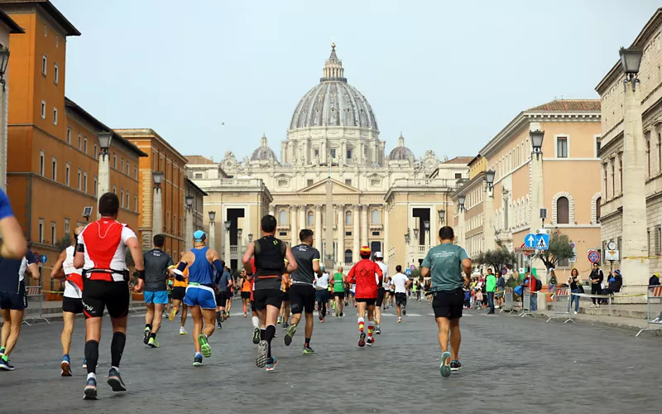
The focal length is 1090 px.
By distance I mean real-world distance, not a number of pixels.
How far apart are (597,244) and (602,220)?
1183 cm

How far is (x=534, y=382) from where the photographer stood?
11383 millimetres

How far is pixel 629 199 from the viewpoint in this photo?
96.9 feet

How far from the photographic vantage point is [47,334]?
22109 mm

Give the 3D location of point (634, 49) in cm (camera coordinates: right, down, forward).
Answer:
(734, -381, 2641)

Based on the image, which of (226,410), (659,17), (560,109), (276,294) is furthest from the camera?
(560,109)

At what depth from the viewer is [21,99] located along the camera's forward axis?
50.7 m

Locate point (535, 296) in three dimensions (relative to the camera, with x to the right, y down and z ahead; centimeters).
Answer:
(687, 298, 3659)

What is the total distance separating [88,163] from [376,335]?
4513 centimetres

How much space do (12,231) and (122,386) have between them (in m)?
5.36

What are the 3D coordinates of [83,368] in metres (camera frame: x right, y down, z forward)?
(-2.98, 1.95, 13.16)

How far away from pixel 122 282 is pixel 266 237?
3.08 meters

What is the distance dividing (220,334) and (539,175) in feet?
64.2

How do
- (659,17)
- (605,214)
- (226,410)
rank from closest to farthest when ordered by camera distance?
(226,410)
(659,17)
(605,214)

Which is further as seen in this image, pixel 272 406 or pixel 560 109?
pixel 560 109

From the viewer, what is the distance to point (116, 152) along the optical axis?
69.6 metres

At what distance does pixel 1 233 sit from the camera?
5.22 meters

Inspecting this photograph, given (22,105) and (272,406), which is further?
(22,105)

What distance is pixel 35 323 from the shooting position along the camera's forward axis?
28844 millimetres

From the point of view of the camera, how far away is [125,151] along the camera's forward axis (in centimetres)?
7288

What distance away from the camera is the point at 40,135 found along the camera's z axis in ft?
171

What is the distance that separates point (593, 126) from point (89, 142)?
109 ft

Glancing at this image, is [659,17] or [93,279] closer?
[93,279]
